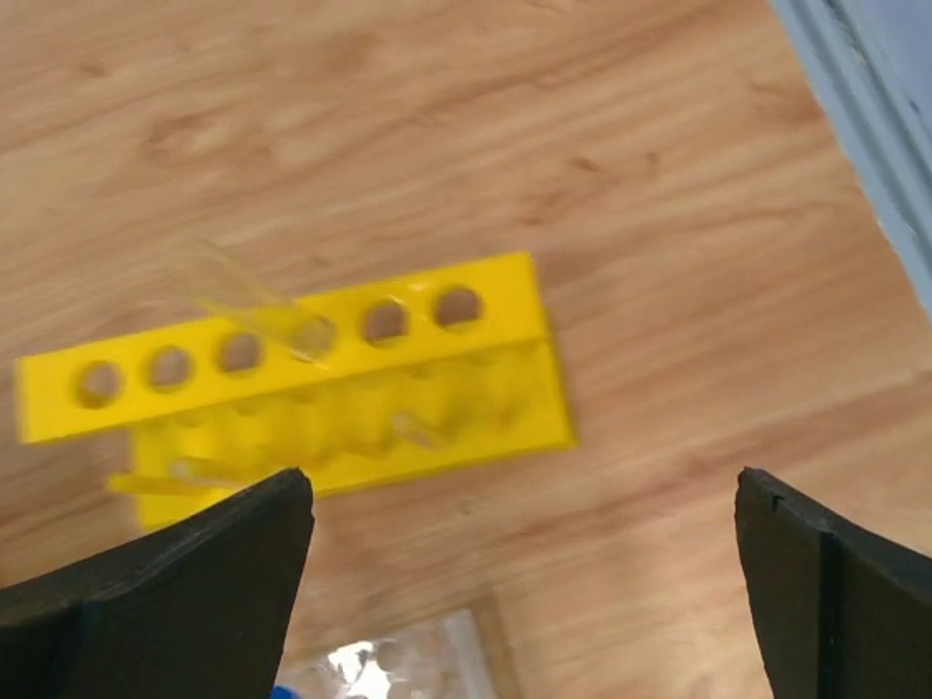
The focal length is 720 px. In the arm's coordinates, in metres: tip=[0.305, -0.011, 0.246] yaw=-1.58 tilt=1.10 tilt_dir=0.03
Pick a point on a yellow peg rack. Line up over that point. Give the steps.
Yellow peg rack: pixel (426, 391)
Spot straight below the gripper: (569, 533)
Error right in the image ~ -0.073 m
Error up in the image ~ 0.070 m
Image right, in the arm's axes = (cos(yaw), sin(yaw)) = (cos(-1.58), sin(-1.58)) = (-0.009, -1.000)
Image up, in the arm's axes = (-sin(yaw), cos(yaw)) = (1.000, -0.009)
Move = error right * image right + error up * image up = -0.073 * (-0.009, -1.000) + 0.070 * (1.000, -0.009) = (0.071, 0.072) m
Target = tip + move = (0.305, -0.011) + (0.071, 0.072) = (0.376, 0.061) m
Distance to move = sqrt(0.071**2 + 0.072**2) = 0.101 m
Lined up before the move (within 0.02 m)? 0.101 >= 0.02, so no
